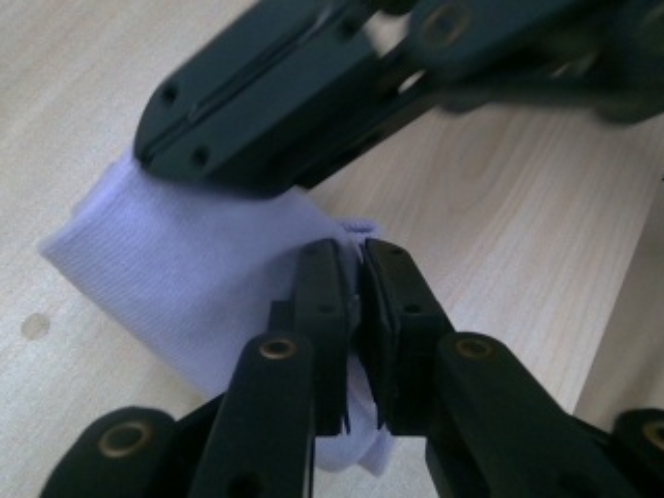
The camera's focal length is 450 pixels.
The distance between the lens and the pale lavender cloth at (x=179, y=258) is 8.5 centimetres.
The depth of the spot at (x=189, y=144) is 6.6 centimetres.
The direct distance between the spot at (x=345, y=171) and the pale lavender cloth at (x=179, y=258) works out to 7.2 centimetres.
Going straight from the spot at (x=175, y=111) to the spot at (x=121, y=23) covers 8.4 centimetres.
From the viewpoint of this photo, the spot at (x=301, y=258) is 8.6 centimetres away.
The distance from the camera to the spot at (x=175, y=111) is 6.7 centimetres.
